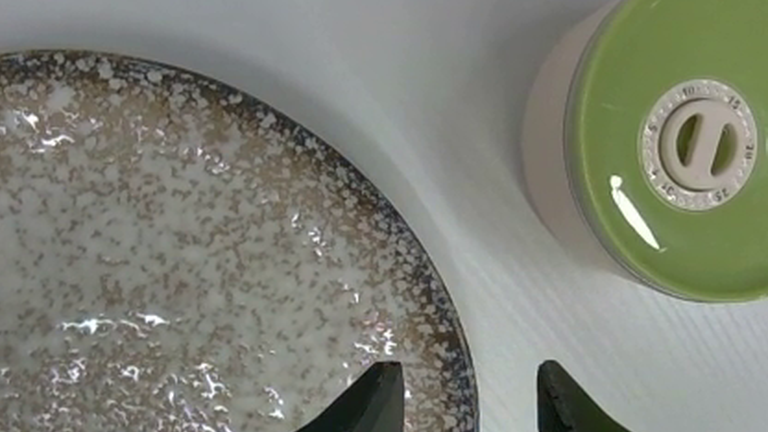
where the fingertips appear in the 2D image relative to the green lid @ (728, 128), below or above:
below
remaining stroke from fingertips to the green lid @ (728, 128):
11 centimeters
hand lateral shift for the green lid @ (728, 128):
right: 9 centimeters
